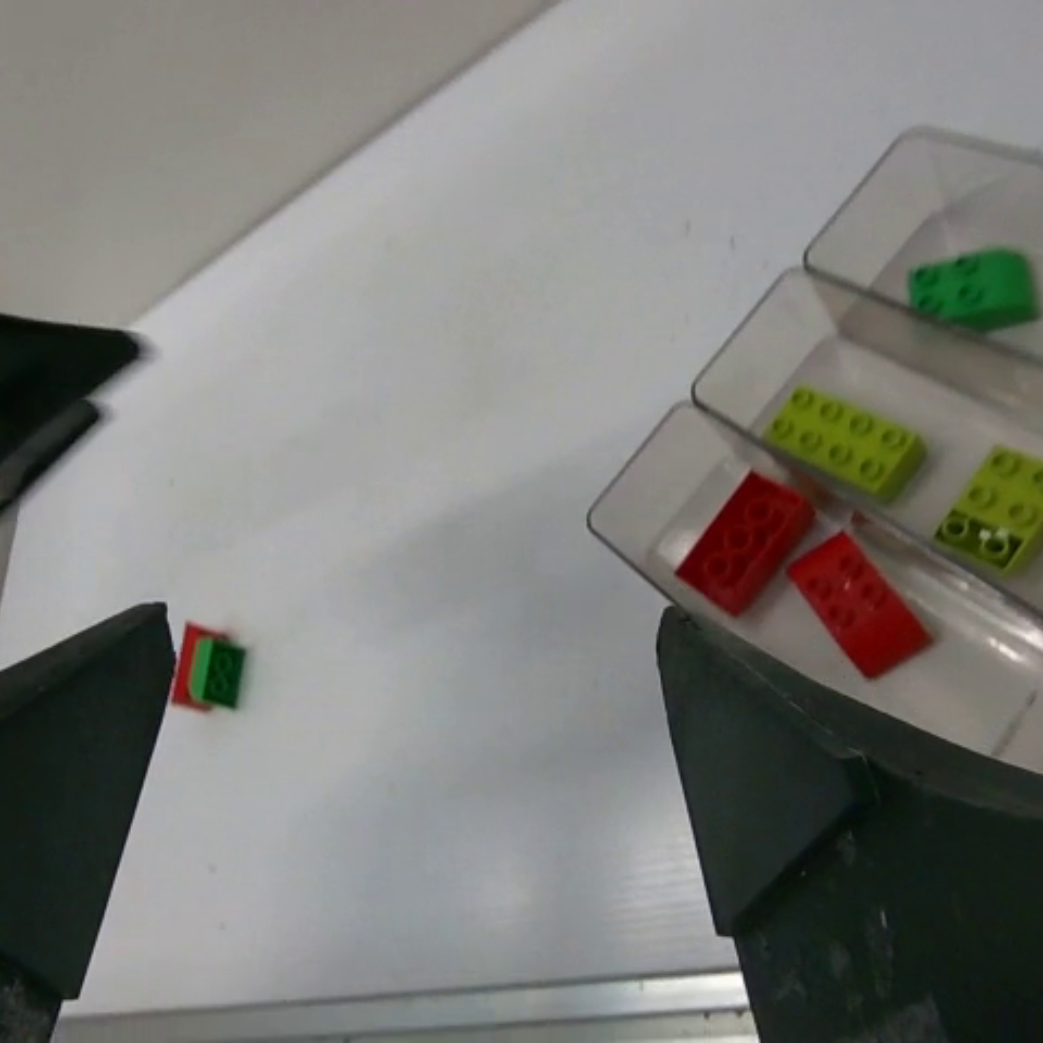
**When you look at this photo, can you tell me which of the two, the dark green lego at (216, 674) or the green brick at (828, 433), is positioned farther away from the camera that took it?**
the dark green lego

